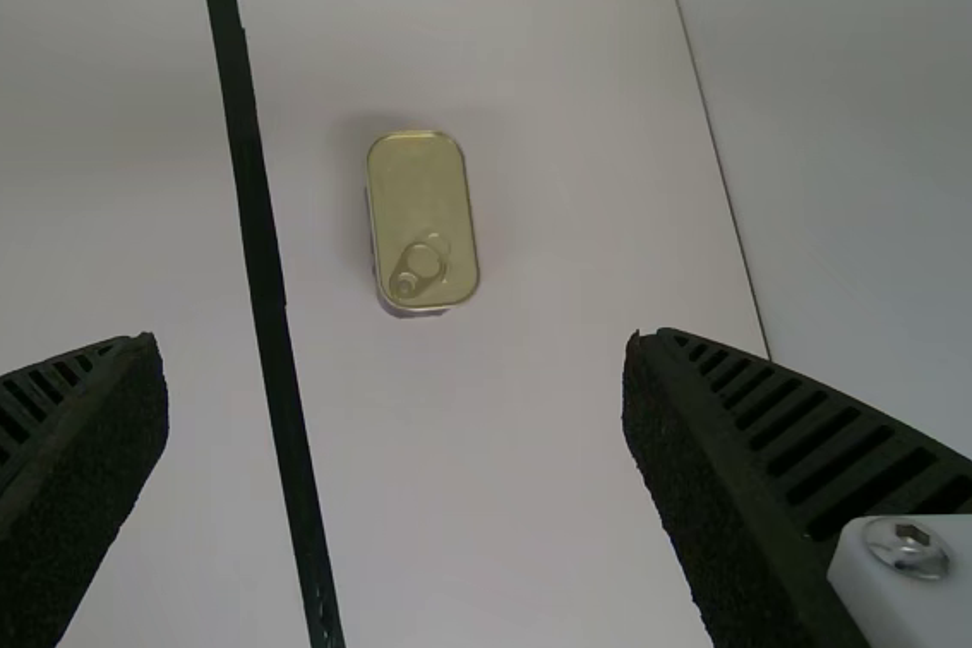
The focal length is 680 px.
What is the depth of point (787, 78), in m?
0.40
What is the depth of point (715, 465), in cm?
8.0
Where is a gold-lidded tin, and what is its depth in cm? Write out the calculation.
Location: (417, 187)
Edges: (408, 131), (432, 312)
Apparent span = sqrt((432 - 408)**2 + (312 - 131)**2) = 183 px
Real span ~ 10.2 cm
Depth = focal length * real span / apparent span = 680 * 10.2 / 183 = 37.9 cm
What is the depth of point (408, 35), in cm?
43.7
